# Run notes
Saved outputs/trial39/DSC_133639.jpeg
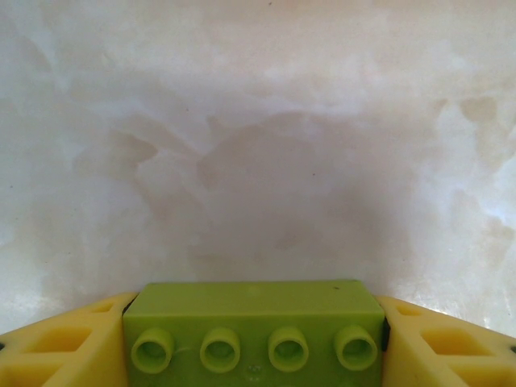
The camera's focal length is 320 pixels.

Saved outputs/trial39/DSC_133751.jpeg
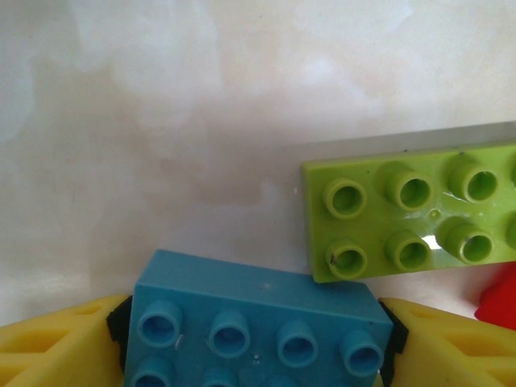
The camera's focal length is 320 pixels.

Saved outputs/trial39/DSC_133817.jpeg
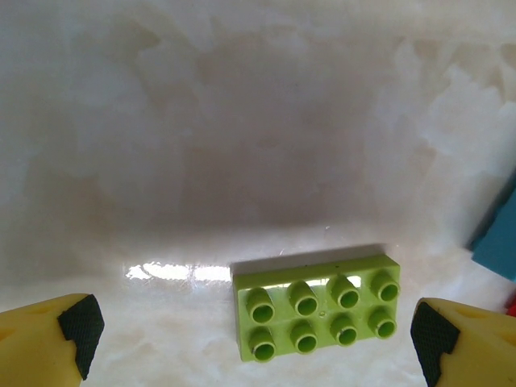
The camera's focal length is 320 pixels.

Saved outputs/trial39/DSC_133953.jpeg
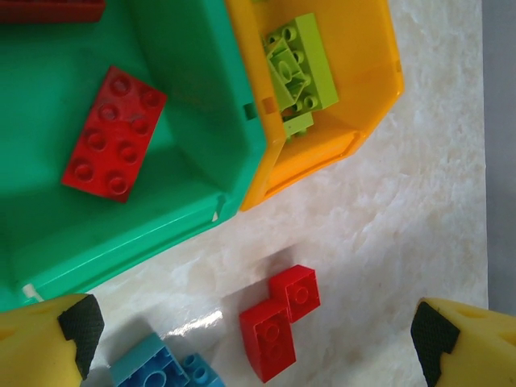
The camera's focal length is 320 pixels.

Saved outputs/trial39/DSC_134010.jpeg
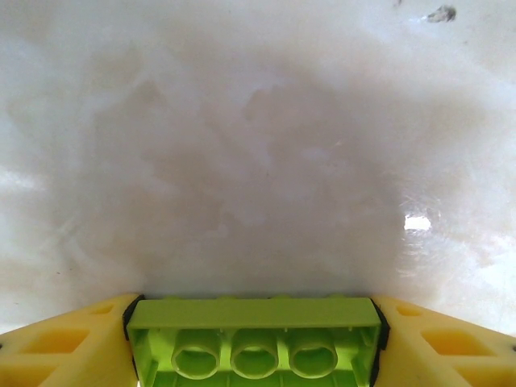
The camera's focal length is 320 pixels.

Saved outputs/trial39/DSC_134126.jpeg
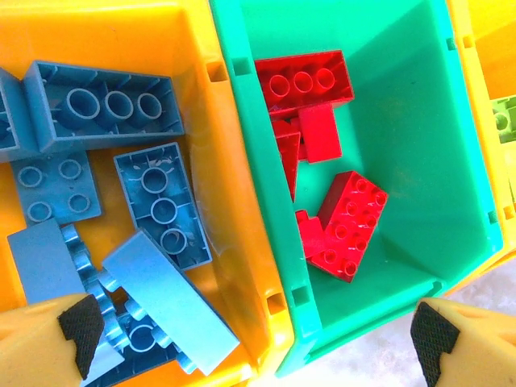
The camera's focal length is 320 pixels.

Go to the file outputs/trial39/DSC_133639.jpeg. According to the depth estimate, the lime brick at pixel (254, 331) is 74 mm from the camera.
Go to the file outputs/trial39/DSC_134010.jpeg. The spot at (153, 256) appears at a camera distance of 84 mm.
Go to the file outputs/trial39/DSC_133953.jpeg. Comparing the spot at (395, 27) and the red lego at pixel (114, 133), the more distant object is the spot at (395, 27).
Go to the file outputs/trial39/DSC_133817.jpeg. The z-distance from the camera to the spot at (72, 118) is 94 mm.
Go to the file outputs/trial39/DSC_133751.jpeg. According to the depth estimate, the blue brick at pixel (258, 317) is 74 mm from the camera.
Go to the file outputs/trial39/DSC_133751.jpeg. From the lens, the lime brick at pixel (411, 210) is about 75 mm away.
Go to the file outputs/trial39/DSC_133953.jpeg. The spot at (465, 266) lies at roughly 460 mm from the camera.
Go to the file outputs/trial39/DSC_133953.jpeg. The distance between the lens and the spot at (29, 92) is 155 mm.
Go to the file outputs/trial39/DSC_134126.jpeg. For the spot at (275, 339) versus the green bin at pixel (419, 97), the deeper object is the green bin at pixel (419, 97).
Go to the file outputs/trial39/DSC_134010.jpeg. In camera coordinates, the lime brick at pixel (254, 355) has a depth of 84 mm.
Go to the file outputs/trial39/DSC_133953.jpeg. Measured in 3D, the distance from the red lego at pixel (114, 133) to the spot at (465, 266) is 504 mm.
